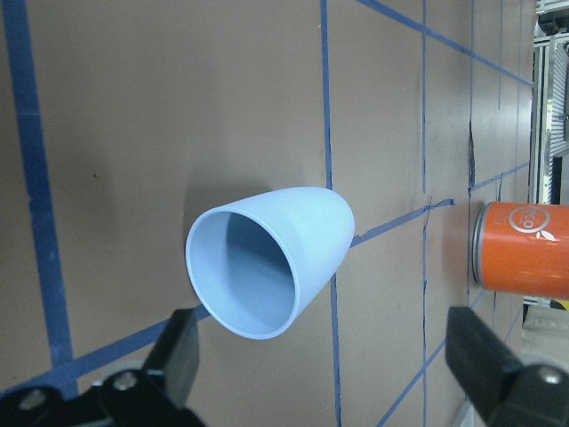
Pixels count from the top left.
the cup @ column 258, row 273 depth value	0.28 m.
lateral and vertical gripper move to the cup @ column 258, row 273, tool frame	Left 0.04 m and down 0.03 m.
